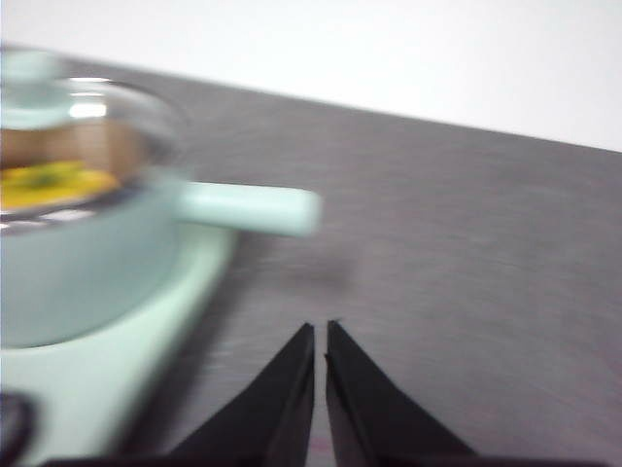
**Question:** Which of point (508, 376) or the yellow-orange pumpkin located at (53, 184) is the shorter distance from the camera?
**Answer:** Should be the yellow-orange pumpkin located at (53, 184).

**Question:** How far are point (574, 254) and point (456, 142) from each other?
**Answer:** approx 0.245 m

**Question:** For point (456, 142) and point (534, 406), which is farther from the camera?
**Answer:** Point (456, 142) lies farther out.

**Question:** depth from camera for point (572, 135)
**Answer:** Depth: 0.659 m.

**Question:** Check whether the distance from the camera to point (407, 272) is below 0.2 m.
**Answer:** No

**Question:** What distance is point (574, 254) from the camera at?
**Answer:** Roughly 0.455 m from the viewpoint.

**Question:** Give an estimate of the distance between the yellow-orange pumpkin located at (53, 184) and point (508, 376).
**Answer:** Around 0.342 m.

**Question:** How far is point (410, 446) from where the picture was taken?
**Answer:** The camera is 0.068 m from point (410, 446).

